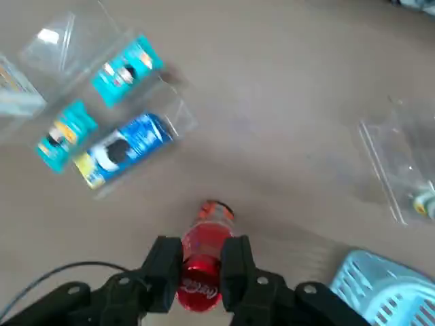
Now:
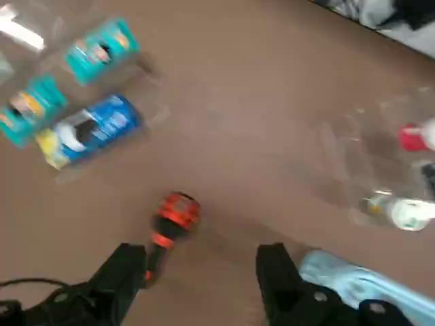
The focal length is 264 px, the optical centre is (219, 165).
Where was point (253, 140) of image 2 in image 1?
[285, 144]
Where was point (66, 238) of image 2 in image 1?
[110, 249]
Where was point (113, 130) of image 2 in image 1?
[143, 147]
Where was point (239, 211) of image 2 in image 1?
[275, 216]
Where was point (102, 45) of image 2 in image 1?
[126, 67]
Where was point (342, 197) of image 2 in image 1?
[384, 196]
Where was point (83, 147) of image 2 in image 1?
[117, 167]
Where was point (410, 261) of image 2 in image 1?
out of view
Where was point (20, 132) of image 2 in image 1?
[57, 159]
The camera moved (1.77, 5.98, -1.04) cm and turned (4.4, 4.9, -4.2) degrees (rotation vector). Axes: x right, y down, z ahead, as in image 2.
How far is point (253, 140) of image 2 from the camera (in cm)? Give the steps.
Match in image 1: (285, 144)
Lens distortion: small
Corrected for the turn = (285, 144) rotated by (-4.4, -4.9, 4.2) degrees = (262, 168)
Disparity in y = 168 - 140 = 28 px
Pixels from centre = 168 - 165 = 3 px
Depth = (focal length · move down - pixels from centre · move ahead) / disparity = (264 · 5.98 - 3 · (-1.04)) / 28 = (1578.72 - (-3.12)) / 28 = 1581.84 / 28 = 56.5 cm
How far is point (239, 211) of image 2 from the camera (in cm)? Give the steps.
Match in image 1: (275, 216)
Lens distortion: small
Corrected for the turn = (275, 216) rotated by (-4.4, -4.9, 4.2) degrees = (248, 240)
Disparity in y = 240 - 211 = 29 px
Pixels from centre = 240 - 165 = 75 px
Depth = (focal length · move down - pixels from centre · move ahead) / disparity = (264 · 5.98 - 75 · (-1.04)) / 29 = (1578.72 - (-78)) / 29 = 1656.72 / 29 = 57.1 cm
